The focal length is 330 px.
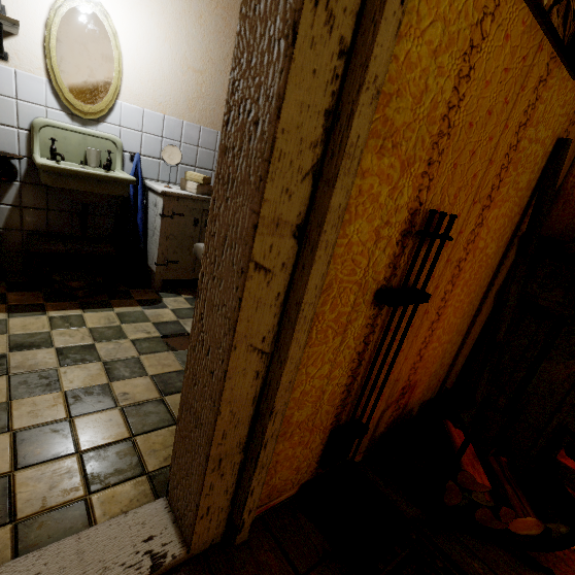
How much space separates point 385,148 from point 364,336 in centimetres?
61

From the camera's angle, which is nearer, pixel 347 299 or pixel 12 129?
pixel 347 299

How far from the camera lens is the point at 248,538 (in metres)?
1.14

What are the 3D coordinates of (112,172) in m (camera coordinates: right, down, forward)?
(-1.40, -0.91, 2.62)

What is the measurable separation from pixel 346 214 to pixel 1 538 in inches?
55.7

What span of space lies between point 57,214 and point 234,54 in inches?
103

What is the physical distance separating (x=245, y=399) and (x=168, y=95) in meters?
2.92

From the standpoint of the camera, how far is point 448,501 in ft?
4.37

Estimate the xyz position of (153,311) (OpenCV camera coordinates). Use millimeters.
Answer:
(-1071, 199, 2571)

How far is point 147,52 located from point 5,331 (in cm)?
234

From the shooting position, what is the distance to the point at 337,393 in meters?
1.22

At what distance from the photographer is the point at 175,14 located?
269cm

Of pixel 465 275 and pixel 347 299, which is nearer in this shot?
pixel 347 299

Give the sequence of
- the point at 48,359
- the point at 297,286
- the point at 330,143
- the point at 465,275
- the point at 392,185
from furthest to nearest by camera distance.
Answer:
the point at 48,359 > the point at 465,275 > the point at 392,185 > the point at 297,286 > the point at 330,143

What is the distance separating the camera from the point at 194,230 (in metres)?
2.96

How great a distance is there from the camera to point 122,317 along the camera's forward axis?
2.36 m

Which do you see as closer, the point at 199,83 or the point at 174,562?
the point at 174,562

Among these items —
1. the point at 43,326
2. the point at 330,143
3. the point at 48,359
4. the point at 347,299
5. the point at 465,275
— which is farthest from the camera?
the point at 43,326

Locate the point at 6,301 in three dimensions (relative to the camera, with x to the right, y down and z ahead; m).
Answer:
(-1.94, 0.10, 2.19)

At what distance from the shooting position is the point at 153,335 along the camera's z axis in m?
2.25

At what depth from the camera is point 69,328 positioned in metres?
2.08

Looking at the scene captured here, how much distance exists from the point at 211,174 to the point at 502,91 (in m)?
2.75

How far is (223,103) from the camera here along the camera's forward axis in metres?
3.18
